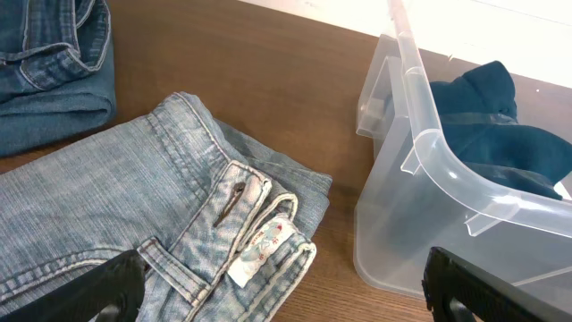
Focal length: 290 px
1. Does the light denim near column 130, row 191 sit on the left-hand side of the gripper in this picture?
yes
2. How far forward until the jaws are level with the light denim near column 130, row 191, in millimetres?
92 millimetres
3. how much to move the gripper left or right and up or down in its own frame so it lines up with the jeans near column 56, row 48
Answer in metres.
left by 0.185 metres; up by 0.052 metres
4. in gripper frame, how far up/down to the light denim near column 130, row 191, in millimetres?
down by 30 millimetres
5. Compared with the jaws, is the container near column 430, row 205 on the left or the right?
right
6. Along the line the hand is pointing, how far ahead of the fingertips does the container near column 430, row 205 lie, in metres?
0.052 metres
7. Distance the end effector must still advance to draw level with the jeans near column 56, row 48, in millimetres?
177 millimetres
